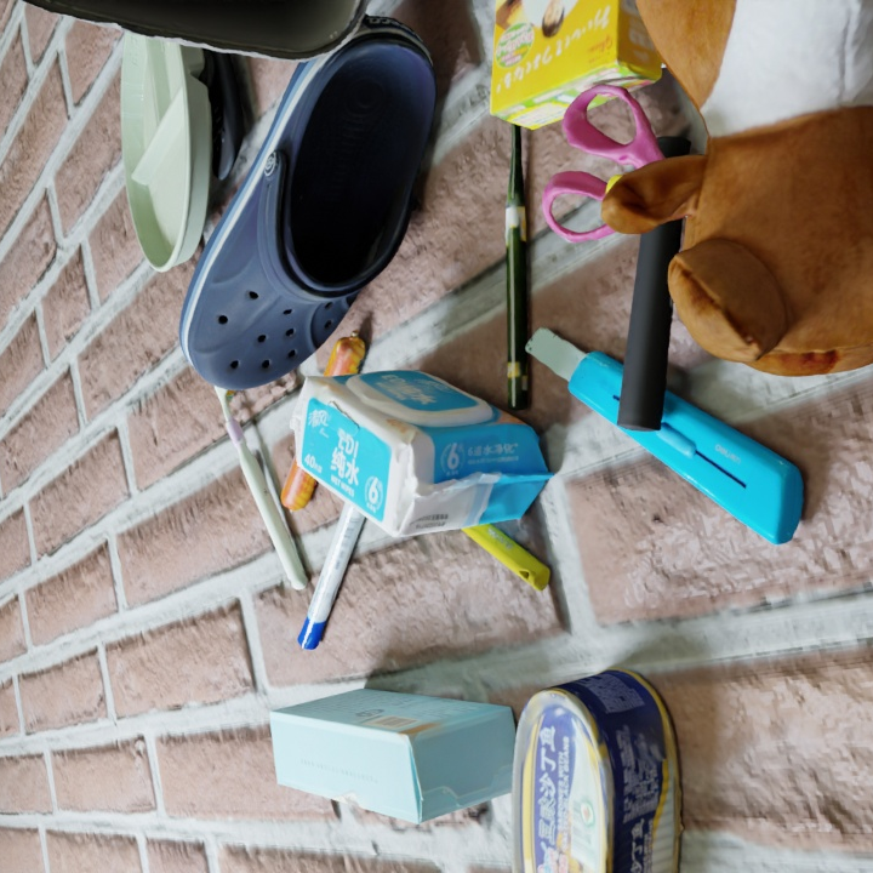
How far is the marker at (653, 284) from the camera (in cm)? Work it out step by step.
Opposite edges: (673, 137), (638, 431)
True size parallel to the image plane ≈ 13.3 cm
Apparent size = √((673 - 638)² + (431 - 137)²) = 296 px
Focal length ≈ 1110 px
Depth = focal length × true size / apparent size = 1110 × 13.3 / 296 = 49.9 cm
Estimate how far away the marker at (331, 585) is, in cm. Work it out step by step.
Opposite edges: (357, 509), (304, 649)
True size parallel to the image plane ≈ 10.5 cm
Apparent size = √((357 - 304)² + (649 - 509)²) = 150 px
Depth = focal length × true size / apparent size = 1110 × 10.5 / 150 = 77.7 cm
